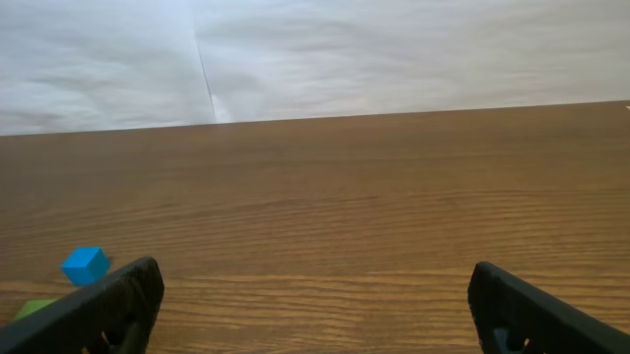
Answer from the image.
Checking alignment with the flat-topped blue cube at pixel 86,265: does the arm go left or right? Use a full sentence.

To line up with the flat-topped blue cube at pixel 86,265, the gripper must shift left.

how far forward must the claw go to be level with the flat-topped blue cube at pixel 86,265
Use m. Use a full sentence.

Only counting the approach direction, the flat-topped blue cube at pixel 86,265 is forward of the fingertip plane by 0.129m.

